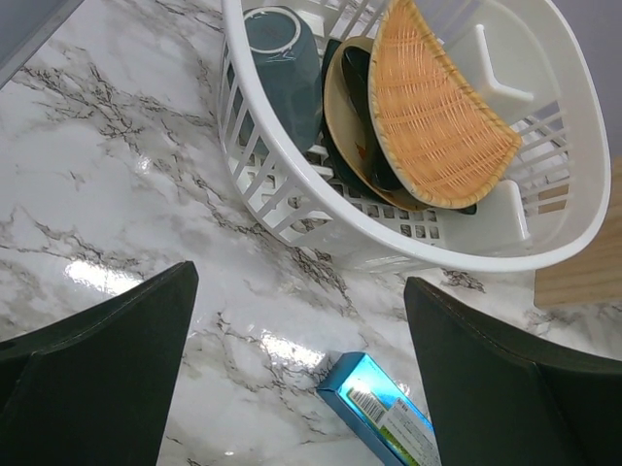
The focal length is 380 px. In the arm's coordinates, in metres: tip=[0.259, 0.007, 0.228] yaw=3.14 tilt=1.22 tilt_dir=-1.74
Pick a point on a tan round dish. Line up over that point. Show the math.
Tan round dish: at (344, 125)
Going straight down, the gripper lands at: (203, 327)
Error right in the picture: about 0.114 m
Error up in the picture: about 0.201 m
Picture right, in the arm's axes = (cos(yaw), sin(yaw)) = (cos(3.14), sin(3.14)) = (-1.000, 0.002)
Picture up, in the arm's axes = (-sin(yaw), cos(yaw)) = (-0.002, -1.000)
Move = error right * picture right + error up * picture up = 0.114 * (-1.000, 0.002) + 0.201 * (-0.002, -1.000) = (-0.114, -0.201) m
Goal = tip + move = (0.259, 0.007) + (-0.114, -0.201) = (0.145, -0.194) m
Length of the move = sqrt((-0.114)^2 + (-0.201)^2) = 0.231 m
Lined up to begin with (within 0.02 m)? 0.231 >= 0.02, so no
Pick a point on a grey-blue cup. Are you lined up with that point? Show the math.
Grey-blue cup: at (282, 41)
Going straight down, the gripper lands at: (203, 327)
Error right in the picture: about 0.015 m
Error up in the picture: about 0.192 m
Picture right, in the arm's axes = (cos(yaw), sin(yaw)) = (cos(3.14), sin(3.14)) = (-1.000, 0.002)
Picture up, in the arm's axes = (-sin(yaw), cos(yaw)) = (-0.002, -1.000)
Move = error right * picture right + error up * picture up = 0.015 * (-1.000, 0.002) + 0.192 * (-0.002, -1.000) = (-0.015, -0.192) m
Goal = tip + move = (0.259, 0.007) + (-0.015, -0.192) = (0.244, -0.185) m
Length of the move = sqrt((-0.015)^2 + (-0.192)^2) = 0.193 m
Lined up (within 0.02 m)? 0.193 >= 0.02, so no
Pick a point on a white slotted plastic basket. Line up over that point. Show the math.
White slotted plastic basket: at (560, 170)
Going straight down, the gripper lands at: (203, 327)
Error right in the picture: about 0.357 m
Error up in the picture: about 0.175 m
Picture right, in the arm's axes = (cos(yaw), sin(yaw)) = (cos(3.14), sin(3.14)) = (-1.000, 0.002)
Picture up, in the arm's axes = (-sin(yaw), cos(yaw)) = (-0.002, -1.000)
Move = error right * picture right + error up * picture up = 0.357 * (-1.000, 0.002) + 0.175 * (-0.002, -1.000) = (-0.357, -0.174) m
Goal = tip + move = (0.259, 0.007) + (-0.357, -0.174) = (-0.098, -0.167) m
Length of the move = sqrt((-0.357)^2 + (-0.174)^2) = 0.397 m
Lined up to begin with (within 0.02 m)? 0.397 >= 0.02, so no
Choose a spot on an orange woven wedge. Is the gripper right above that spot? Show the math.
Orange woven wedge: at (450, 149)
Going straight down, the gripper lands at: (203, 327)
Error right in the picture: about 0.242 m
Error up in the picture: about 0.197 m
Picture right, in the arm's axes = (cos(yaw), sin(yaw)) = (cos(3.14), sin(3.14)) = (-1.000, 0.002)
Picture up, in the arm's axes = (-sin(yaw), cos(yaw)) = (-0.002, -1.000)
Move = error right * picture right + error up * picture up = 0.242 * (-1.000, 0.002) + 0.197 * (-0.002, -1.000) = (-0.242, -0.197) m
Goal = tip + move = (0.259, 0.007) + (-0.242, -0.197) = (0.017, -0.190) m
Length of the move = sqrt((-0.242)^2 + (-0.197)^2) = 0.312 m
Lined up (within 0.02 m)? 0.312 >= 0.02, so no
